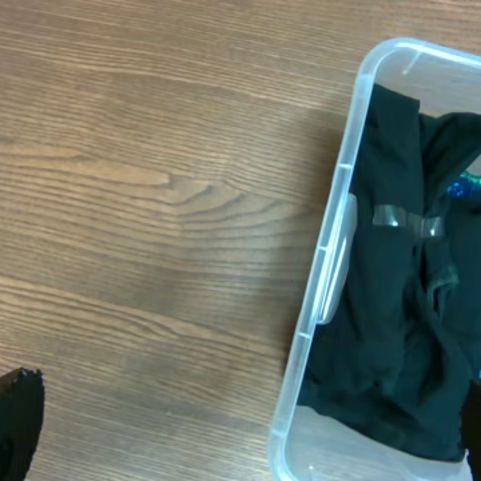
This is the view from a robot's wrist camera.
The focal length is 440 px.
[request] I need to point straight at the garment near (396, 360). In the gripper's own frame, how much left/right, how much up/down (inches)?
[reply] The gripper should go 3 in right and 4 in down.
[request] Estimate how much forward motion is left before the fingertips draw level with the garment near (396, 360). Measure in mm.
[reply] Estimated 133 mm.
